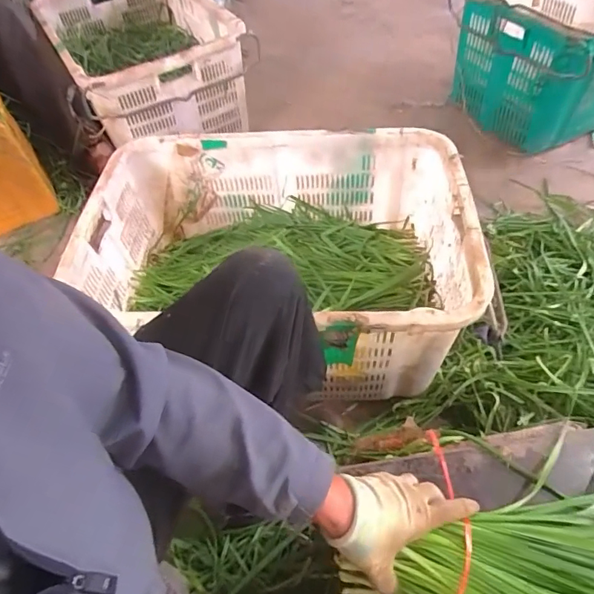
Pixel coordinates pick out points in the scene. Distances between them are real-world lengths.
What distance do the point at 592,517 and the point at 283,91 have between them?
148.4 centimetres

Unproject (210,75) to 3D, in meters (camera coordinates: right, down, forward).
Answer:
(-0.233, -0.595, 1.221)

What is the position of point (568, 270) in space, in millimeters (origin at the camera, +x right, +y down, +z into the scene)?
(625, -61, 1042)

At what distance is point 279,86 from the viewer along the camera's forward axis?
157.4 cm

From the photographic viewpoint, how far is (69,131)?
1.359 meters

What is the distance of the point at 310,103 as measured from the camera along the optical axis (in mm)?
1604

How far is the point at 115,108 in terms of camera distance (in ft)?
3.758

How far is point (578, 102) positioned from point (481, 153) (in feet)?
0.926

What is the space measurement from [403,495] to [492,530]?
10.1 cm

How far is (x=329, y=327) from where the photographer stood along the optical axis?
2.129 feet

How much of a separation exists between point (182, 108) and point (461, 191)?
2.694 ft

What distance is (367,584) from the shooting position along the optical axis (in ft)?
1.670

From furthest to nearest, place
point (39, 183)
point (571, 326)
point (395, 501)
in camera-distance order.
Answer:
point (39, 183) → point (571, 326) → point (395, 501)

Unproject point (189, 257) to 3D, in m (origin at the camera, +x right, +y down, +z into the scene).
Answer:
(-0.242, -0.090, 1.031)

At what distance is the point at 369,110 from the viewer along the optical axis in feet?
5.294

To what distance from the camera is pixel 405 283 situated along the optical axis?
91.2 cm

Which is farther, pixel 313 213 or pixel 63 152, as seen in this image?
pixel 63 152

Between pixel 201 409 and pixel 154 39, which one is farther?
pixel 154 39

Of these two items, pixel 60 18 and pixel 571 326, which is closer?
pixel 571 326

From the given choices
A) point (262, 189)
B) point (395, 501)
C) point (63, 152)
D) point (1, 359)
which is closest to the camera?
point (1, 359)

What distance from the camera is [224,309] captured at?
1.668ft

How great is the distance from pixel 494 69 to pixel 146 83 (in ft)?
3.304

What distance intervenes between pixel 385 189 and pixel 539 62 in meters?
0.654
